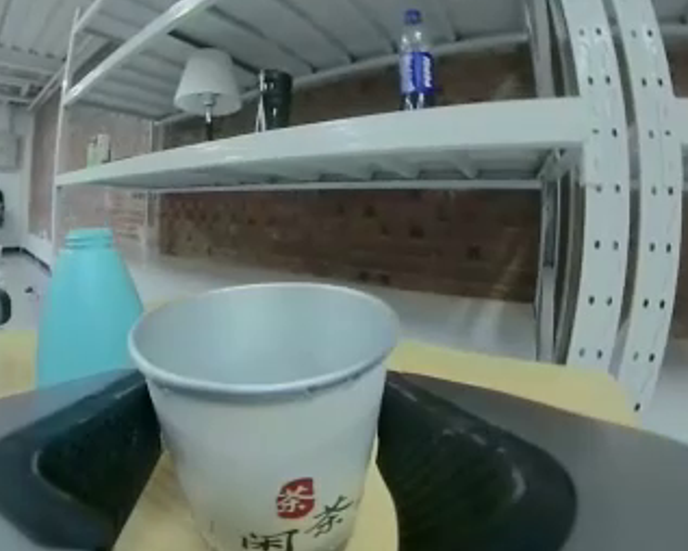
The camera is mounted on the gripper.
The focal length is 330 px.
At what distance from the camera does the paper cup @ (x=268, y=443) appear? Report lengths in cm.
Looks like 7 centimeters.
What distance separates the spot at (x=504, y=87) from the camera? Report lengths in cm.
The camera is 88 centimeters from the spot at (x=504, y=87).
Depth to the spot at (x=202, y=213), please. Report lengths in cm.
I'd estimate 158 centimeters.
Camera-wise, the spot at (x=548, y=61) or the spot at (x=139, y=94), which is closer?
The spot at (x=548, y=61), I think.
How far is the spot at (x=1, y=103) from where the picture was taken? Report lengths in cm.
Depth: 287 centimeters.
What's the z-distance of the spot at (x=241, y=235) from the camera? Report lengths in cm.
146 centimeters from the camera.
Find the distance between the paper cup @ (x=268, y=443) and the spot at (x=548, y=61). Report lengths in cm.
98 centimeters or so.
How far away from the viewer does the spot at (x=226, y=248) sit? Report lengths in cm.
Looks like 152 centimeters.
